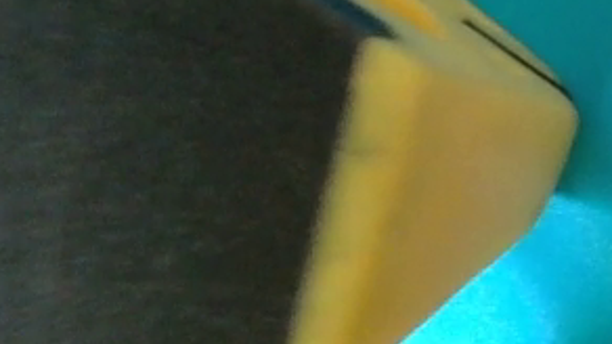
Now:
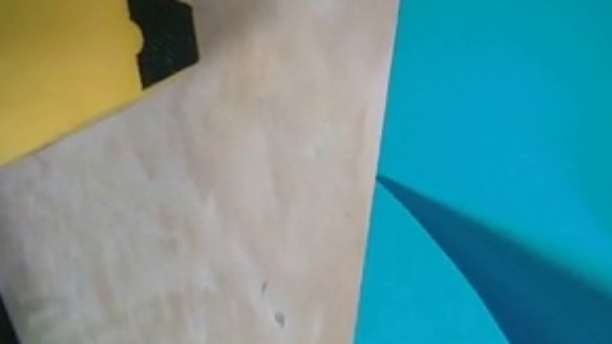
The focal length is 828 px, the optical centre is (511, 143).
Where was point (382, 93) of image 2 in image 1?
out of view
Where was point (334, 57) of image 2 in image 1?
out of view
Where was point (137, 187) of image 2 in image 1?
out of view
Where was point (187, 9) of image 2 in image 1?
out of view
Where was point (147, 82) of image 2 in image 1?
out of view
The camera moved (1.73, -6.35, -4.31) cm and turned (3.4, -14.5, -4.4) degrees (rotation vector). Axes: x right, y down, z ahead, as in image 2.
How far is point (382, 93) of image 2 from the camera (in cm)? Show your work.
Same point in image 1: out of view, so can't triangulate
Estimated depth: about 16.6 cm
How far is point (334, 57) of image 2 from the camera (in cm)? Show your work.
Same point in image 1: out of view, so can't triangulate
Estimated depth: about 17.8 cm
